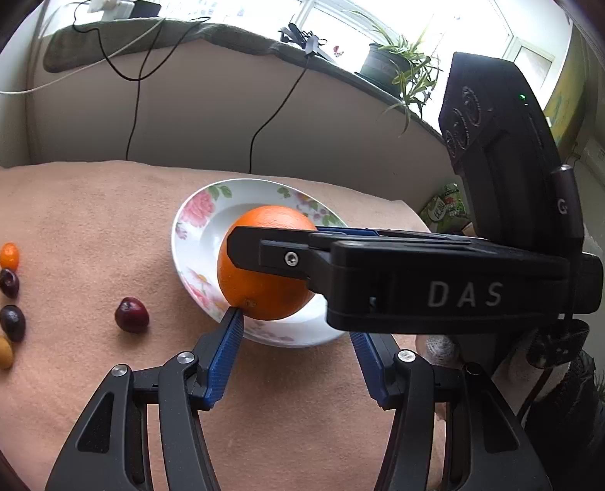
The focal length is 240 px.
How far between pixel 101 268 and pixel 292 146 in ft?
1.341

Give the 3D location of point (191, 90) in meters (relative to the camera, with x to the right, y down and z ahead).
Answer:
(-0.178, -0.252, 0.294)

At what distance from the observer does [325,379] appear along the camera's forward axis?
15.8cm

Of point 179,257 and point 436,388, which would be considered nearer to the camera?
point 436,388

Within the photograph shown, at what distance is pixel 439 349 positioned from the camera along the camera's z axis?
95 millimetres

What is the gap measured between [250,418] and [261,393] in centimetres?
1.9

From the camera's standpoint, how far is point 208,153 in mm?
392

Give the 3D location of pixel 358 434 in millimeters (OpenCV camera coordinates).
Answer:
(43, 141, 133)

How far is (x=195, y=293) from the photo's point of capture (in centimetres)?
13.6

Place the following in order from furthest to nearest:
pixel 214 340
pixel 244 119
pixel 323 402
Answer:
pixel 244 119, pixel 323 402, pixel 214 340

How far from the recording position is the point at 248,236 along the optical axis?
0.096 metres

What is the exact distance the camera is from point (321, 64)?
1.111 feet

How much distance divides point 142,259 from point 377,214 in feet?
1.145

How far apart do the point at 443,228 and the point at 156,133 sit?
2.952 ft

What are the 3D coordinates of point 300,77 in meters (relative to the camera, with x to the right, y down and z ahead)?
(-0.001, -0.274, 0.316)

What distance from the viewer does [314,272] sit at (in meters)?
0.071

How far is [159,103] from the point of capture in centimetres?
28.4

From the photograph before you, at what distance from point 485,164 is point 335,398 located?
0.175 meters

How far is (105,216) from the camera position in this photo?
167mm

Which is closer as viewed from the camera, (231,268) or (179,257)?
(231,268)

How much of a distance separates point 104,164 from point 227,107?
0.226 metres

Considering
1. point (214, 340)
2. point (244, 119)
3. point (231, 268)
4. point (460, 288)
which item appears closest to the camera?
point (460, 288)
